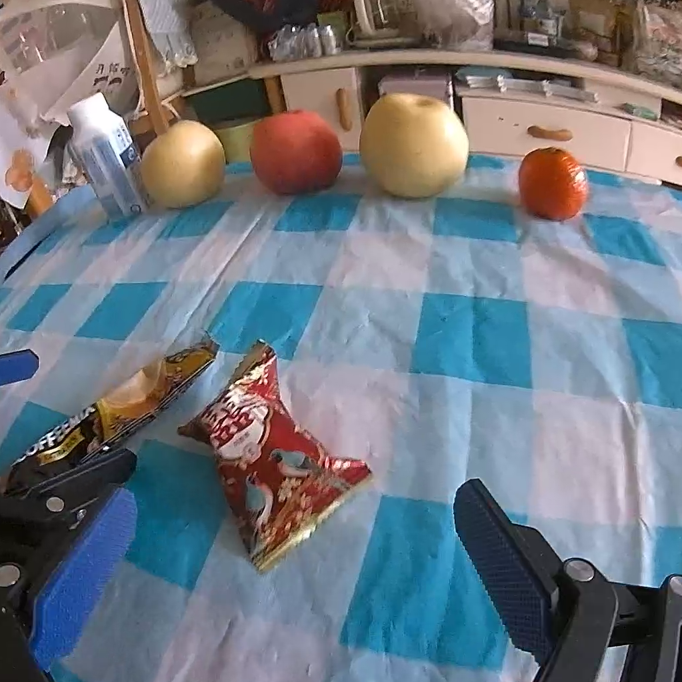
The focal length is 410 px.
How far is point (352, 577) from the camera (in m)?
0.127
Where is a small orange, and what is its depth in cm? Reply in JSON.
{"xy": [553, 181], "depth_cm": 20.9}
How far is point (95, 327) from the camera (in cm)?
25.7
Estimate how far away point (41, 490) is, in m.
0.128
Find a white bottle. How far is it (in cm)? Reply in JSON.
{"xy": [104, 147], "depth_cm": 31.2}
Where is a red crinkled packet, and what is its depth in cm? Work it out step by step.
Position in the image: (282, 481)
Edges: (216, 399), (318, 524)
Size in the image = √((318 − 216)² + (524 − 399)²) = 161 px
True size ≈ 5.8 cm
Distance = focal length × true size ÷ size in the image = 410 × 5.8 ÷ 161 = 14.8 cm
